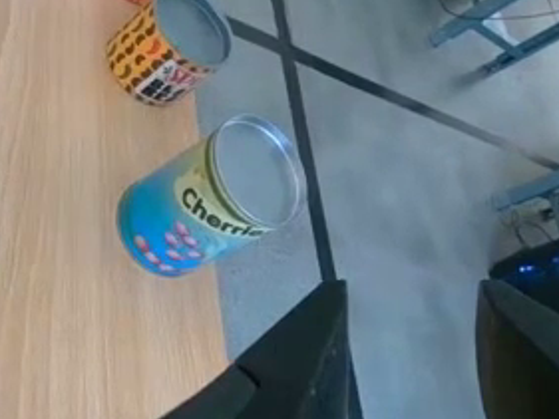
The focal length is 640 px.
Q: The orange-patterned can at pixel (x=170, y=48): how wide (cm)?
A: approximately 5.6cm
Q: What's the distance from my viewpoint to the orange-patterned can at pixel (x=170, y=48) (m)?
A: approximately 0.402m
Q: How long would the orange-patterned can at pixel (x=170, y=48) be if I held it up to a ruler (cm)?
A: approximately 8.2cm
